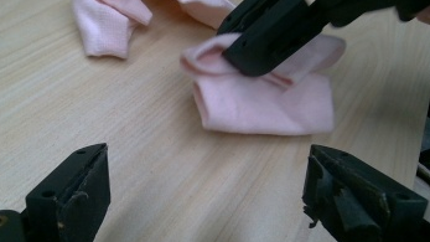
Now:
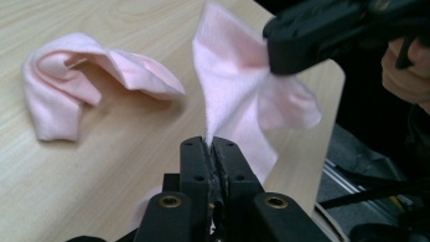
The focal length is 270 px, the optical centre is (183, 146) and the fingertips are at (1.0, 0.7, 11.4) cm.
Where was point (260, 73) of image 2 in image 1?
out of view
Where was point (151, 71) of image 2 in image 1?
out of view
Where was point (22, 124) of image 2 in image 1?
[71, 43]
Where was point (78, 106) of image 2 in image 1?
[128, 21]
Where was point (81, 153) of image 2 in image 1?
[130, 72]
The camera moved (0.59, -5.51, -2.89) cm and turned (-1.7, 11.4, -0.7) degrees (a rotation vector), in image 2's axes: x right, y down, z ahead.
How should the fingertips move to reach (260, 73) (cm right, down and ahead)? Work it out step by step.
In image 1: out of view, so can't triangulate
Estimated depth ≈ 12.6 cm
Right of the camera = (x - centre x) × depth / focal length = (260 - 183) × 12.6 / 270 = 3.6 cm
Down from the camera = (y - centre y) × depth / focal length = (73 - 146) × 12.6 / 270 = -3.4 cm
From the fingertips = (right, down, depth) - fingertips = (3.6, -3.4, 12.6) - (1.0, 0.7, 11.4) = (2.6, -4.1, 1.2) cm
Would closing now pinch that exact spot? no
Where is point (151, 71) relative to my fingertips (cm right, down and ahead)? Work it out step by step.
In image 1: out of view, so can't triangulate
Estimated depth ≈ 20.5 cm
Right of the camera = (x - centre x) × depth / focal length = (151 - 183) × 20.5 / 270 = -2.4 cm
Down from the camera = (y - centre y) × depth / focal length = (71 - 146) × 20.5 / 270 = -5.7 cm
From the fingertips = (right, down, depth) - fingertips = (-2.4, -5.7, 20.5) - (1.0, 0.7, 11.4) = (-3.4, -6.4, 9.1) cm
Would closing now pinch that exact spot? no
